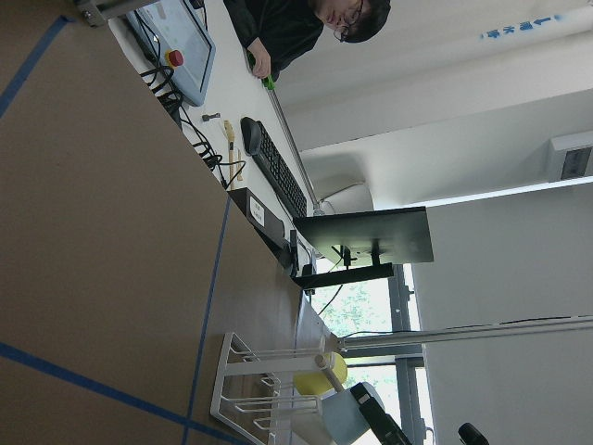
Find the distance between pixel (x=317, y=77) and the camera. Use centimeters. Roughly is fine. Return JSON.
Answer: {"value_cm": 250}
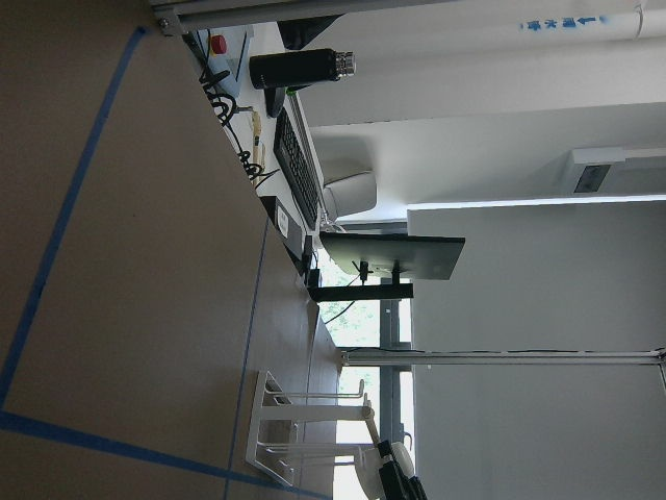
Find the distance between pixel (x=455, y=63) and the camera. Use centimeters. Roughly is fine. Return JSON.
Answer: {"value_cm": 241}
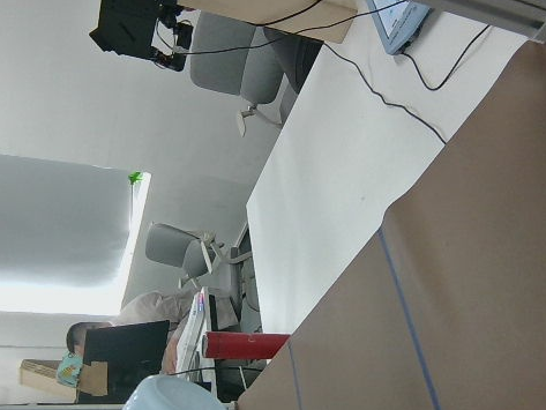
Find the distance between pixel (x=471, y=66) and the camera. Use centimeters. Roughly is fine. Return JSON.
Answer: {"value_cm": 83}
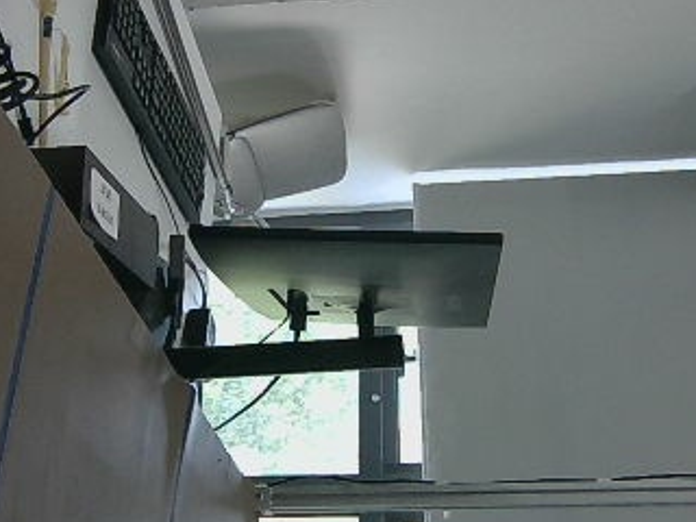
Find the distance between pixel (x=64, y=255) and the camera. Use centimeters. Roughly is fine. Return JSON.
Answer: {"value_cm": 77}
